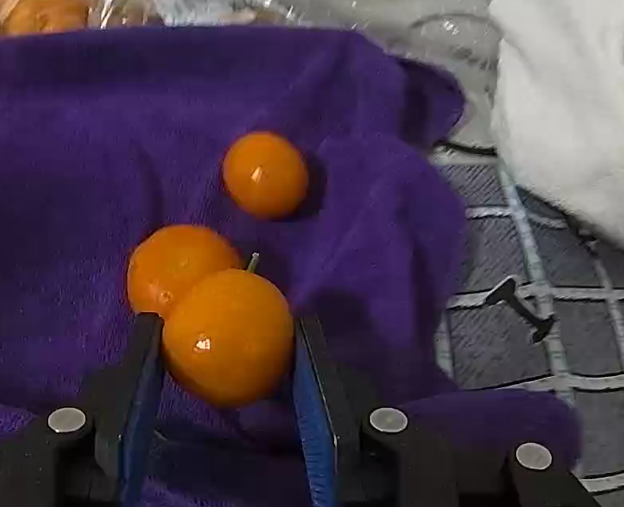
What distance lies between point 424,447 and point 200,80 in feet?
0.70

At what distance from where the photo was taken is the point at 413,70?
0.23 metres

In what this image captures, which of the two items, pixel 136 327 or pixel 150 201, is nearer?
pixel 136 327

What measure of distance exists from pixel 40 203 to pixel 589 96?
245mm

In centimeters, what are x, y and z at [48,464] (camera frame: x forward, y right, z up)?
(6.4, -3.9, -3.4)

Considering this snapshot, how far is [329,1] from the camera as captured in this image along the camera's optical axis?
0.26 metres

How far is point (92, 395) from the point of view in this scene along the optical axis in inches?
3.25

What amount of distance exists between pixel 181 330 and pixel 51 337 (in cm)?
8.9

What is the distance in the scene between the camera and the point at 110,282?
17.6 centimetres

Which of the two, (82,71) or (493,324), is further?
(82,71)

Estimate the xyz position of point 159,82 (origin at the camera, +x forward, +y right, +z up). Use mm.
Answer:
(236, -78, 89)

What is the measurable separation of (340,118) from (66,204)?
12.8 cm

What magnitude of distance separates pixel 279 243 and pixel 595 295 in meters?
0.14

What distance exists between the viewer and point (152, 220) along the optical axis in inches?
7.56

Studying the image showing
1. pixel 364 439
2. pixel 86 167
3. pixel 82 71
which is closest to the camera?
pixel 364 439

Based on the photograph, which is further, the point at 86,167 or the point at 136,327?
the point at 86,167

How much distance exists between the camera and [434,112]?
0.23 metres

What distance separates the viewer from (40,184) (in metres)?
0.20

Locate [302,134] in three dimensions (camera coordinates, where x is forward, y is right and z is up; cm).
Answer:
(21.2, -0.4, 5.2)

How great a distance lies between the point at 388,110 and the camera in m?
0.20

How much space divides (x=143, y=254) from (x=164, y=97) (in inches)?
4.64

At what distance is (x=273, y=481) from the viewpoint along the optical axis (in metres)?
0.11

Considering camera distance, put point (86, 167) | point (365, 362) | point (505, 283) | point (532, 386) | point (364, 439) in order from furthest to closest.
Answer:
1. point (86, 167)
2. point (505, 283)
3. point (532, 386)
4. point (365, 362)
5. point (364, 439)
